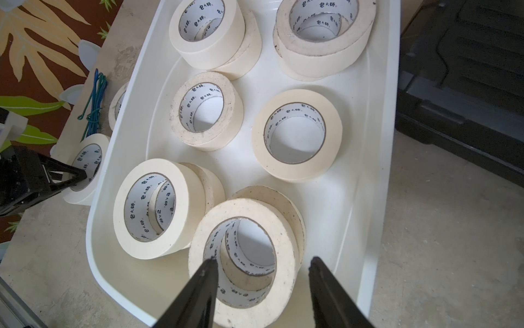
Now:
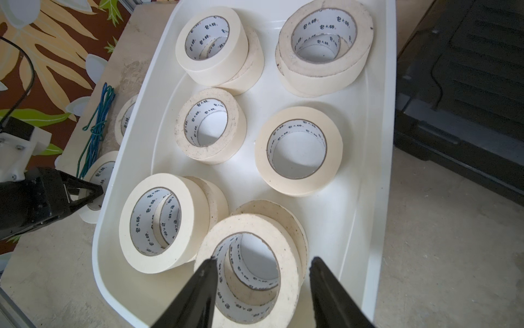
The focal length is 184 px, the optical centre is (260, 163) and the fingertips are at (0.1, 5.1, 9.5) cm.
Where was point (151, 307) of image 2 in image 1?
[147, 294]
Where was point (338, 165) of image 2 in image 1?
[337, 150]
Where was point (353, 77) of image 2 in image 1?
[354, 57]
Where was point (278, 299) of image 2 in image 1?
[274, 283]
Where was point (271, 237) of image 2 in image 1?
[267, 222]
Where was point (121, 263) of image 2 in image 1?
[117, 250]
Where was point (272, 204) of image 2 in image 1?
[269, 189]
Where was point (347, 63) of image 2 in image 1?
[348, 40]
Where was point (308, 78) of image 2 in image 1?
[307, 57]
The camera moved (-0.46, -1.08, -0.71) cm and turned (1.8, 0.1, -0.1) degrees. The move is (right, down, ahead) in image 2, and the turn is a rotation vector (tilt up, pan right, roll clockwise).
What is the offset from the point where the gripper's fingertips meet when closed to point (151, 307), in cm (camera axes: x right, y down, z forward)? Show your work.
Match in image 1: (147, 294)
Lens distortion: small
Corrected for the turn = (147, 294) rotated by (-1.8, -0.1, 0.1) degrees = (144, 303)
Shift in x = 144 - 151 = -7 px, too small to triangulate
Depth by eye ≈ 21.4 cm
Right of the camera ≈ -12.8 cm
Down from the camera ≈ 15.6 cm
From the fingertips = (right, down, depth) - fingertips = (-12.8, 15.6, 21.4) - (0.1, 5.1, 9.5) = (-12.9, 10.5, 11.9) cm
Would closing now pinch that exact spot? no
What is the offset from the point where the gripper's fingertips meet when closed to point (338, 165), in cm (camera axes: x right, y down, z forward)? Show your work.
Match in image 1: (337, 150)
Lens distortion: small, but non-square pixels can throw off triangulation
Depth by eye ≈ 22.7 cm
Right of the camera = (x - centre x) * depth / focal length = (338 - 260) * 22.7 / 184 = 9.6 cm
Down from the camera = (y - centre y) * depth / focal length = (165 - 163) * 22.7 / 184 = 0.2 cm
From the fingertips = (right, down, depth) - fingertips = (9.6, 0.2, 22.7) - (0.1, 5.1, 9.5) = (9.5, -4.9, 13.2) cm
Would closing now pinch that exact spot? no
